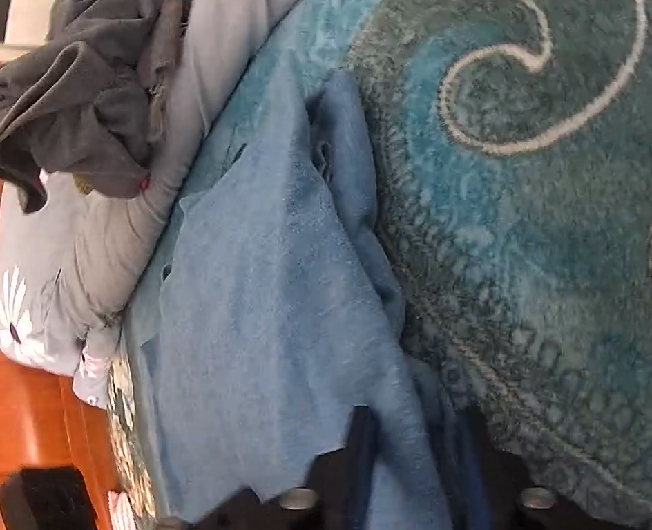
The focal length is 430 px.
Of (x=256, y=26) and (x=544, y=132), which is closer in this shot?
(x=544, y=132)

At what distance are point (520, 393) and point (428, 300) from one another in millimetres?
40

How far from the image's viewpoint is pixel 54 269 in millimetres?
696

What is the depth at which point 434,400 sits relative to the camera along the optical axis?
114 mm

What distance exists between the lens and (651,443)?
0.222ft

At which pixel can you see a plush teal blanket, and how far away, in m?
[586,222], 0.086 m

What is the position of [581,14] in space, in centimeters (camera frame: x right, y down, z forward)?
(6.3, -7.0, 8.4)

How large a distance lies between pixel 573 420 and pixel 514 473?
0.023 meters

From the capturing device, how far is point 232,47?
229 millimetres

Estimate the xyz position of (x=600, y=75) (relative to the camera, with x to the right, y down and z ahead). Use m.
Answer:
(0.064, -0.049, 0.081)

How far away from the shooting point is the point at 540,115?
0.096 m

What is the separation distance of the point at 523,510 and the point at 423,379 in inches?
2.20

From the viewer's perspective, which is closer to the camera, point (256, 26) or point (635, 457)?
point (635, 457)

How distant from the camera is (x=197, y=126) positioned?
0.283 metres

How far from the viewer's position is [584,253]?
0.282 ft

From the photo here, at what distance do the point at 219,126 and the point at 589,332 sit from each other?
10.34 inches

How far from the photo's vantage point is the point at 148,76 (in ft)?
0.826

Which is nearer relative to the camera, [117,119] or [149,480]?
[117,119]
